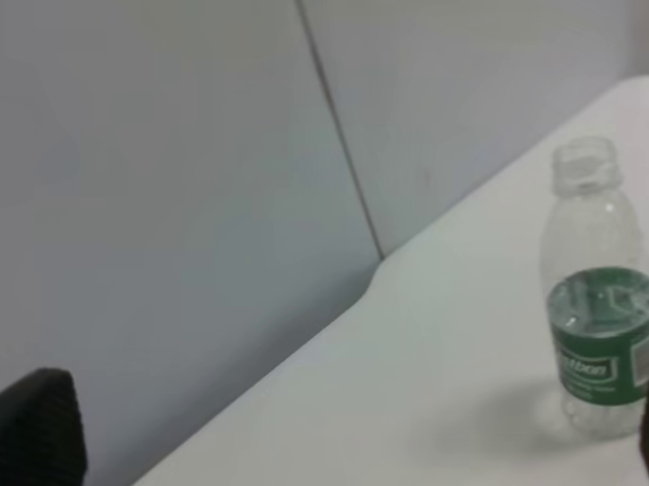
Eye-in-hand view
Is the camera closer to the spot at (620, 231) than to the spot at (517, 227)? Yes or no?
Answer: Yes.
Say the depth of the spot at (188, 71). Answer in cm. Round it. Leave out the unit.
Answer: 49
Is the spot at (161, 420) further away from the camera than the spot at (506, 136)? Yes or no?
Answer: No.
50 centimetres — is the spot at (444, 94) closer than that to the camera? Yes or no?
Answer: No.
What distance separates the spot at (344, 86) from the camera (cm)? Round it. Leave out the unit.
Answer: 58
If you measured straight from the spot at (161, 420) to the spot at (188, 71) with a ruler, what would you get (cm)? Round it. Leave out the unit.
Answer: 27
